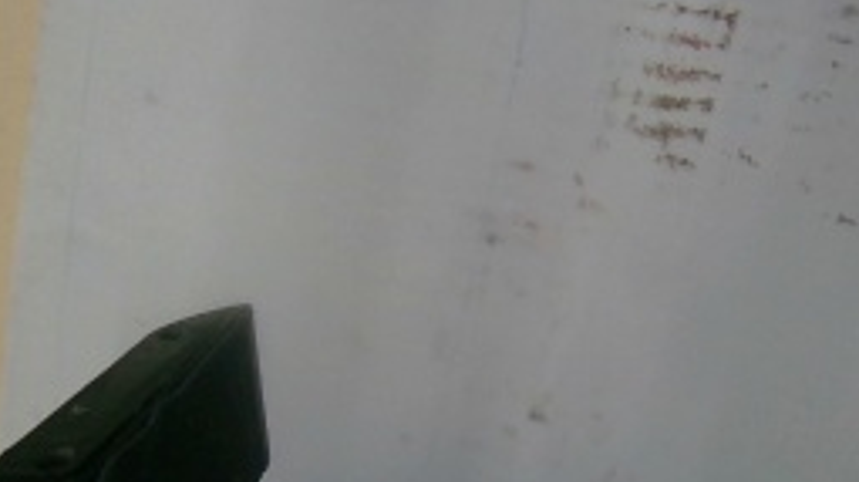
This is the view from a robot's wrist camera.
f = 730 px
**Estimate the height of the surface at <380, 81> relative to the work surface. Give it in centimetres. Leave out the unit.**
0

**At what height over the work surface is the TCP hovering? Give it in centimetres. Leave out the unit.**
18

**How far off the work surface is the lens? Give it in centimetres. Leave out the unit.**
29

